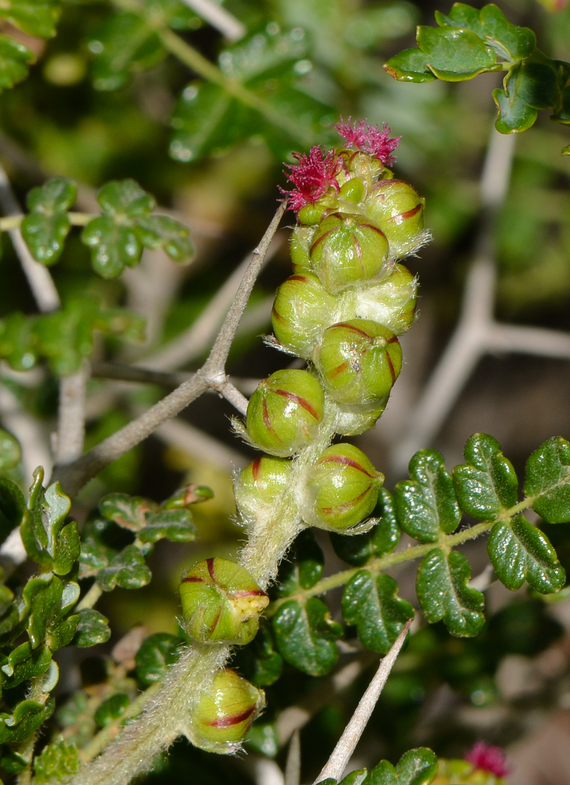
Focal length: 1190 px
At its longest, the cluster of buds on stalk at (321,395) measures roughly 2.9cm.
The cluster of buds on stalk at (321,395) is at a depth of 5.4cm.
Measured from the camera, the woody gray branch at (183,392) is 5.9cm away.
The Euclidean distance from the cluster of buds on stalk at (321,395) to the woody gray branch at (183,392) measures 0.8cm.
